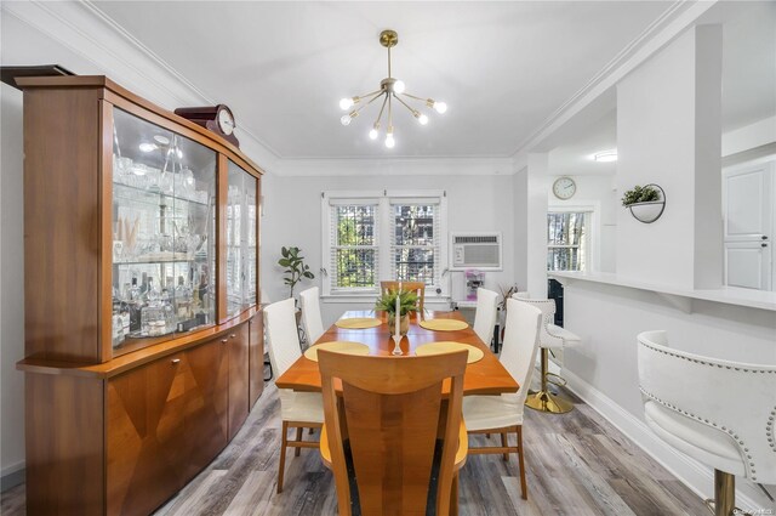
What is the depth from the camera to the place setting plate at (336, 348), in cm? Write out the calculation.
Edges: (303, 355), (368, 346)
True size across the view ≈ 36.8 cm
Size in the image = √((368 − 303)² + (355 − 346)²) = 66 px
Focal length ≈ 310 px
Distance from the camera = focal length × true size / size in the image = 310 × 36.8 / 66 = 172.8 cm
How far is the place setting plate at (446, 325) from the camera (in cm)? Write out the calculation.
Edges: (419, 325), (468, 325)
True size across the view ≈ 36.9 cm
Size in the image = 468 − 419 = 49 px
Distance from the camera = focal length × true size / size in the image = 310 × 36.9 / 49 = 233.4 cm
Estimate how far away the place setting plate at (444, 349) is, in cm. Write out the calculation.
Edges: (419, 346), (484, 356)
True size across the view ≈ 37.0 cm
Size in the image = √((484 − 419)² + (356 − 346)²) = 66 px
Distance from the camera = focal length × true size / size in the image = 310 × 37.0 / 66 = 173.8 cm
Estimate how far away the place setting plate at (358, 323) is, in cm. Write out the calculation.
Edges: (335, 324), (382, 322)
True size across the view ≈ 35.9 cm
Size in the image = √((382 − 335)² + (324 − 322)²) = 47 px
Distance from the camera = focal length × true size / size in the image = 310 × 35.9 / 47 = 236.8 cm
